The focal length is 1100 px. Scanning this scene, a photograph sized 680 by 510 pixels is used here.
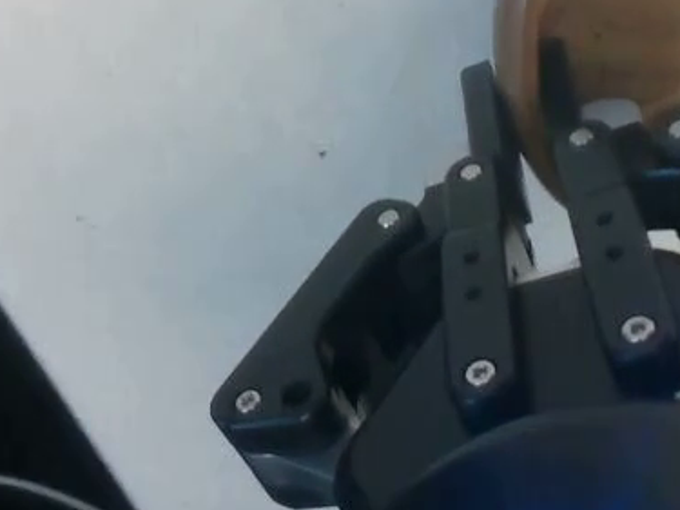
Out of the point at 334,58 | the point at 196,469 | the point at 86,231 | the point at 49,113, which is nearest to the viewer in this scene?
the point at 334,58

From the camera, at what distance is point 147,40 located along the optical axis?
14.66 inches

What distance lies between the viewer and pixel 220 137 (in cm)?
39.4

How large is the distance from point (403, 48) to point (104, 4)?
3.97 inches

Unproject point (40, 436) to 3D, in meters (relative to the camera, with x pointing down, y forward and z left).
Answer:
(0.108, 0.668, 0.178)

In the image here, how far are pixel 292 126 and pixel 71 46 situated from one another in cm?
8.0

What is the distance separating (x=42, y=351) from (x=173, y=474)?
0.329 feet

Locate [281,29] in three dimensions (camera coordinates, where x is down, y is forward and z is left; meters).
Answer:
(-0.072, 0.354, 0.018)

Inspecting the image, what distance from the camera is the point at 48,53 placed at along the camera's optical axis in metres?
0.389

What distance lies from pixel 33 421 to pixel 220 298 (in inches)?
9.76

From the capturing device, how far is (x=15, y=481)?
0.702 metres

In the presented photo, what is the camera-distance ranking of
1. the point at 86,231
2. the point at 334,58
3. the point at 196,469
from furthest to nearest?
1. the point at 196,469
2. the point at 86,231
3. the point at 334,58

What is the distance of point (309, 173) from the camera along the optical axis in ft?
1.297

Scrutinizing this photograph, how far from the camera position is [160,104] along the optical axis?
1.285ft

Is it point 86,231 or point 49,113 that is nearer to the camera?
point 49,113

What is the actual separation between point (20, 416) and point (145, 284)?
0.772ft

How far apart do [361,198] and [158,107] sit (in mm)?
78

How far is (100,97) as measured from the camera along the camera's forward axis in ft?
1.301

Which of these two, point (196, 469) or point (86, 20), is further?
point (196, 469)

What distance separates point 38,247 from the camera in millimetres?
468

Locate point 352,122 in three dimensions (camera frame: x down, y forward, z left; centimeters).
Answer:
(-4.5, 37.3, -0.4)

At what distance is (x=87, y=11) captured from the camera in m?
0.371
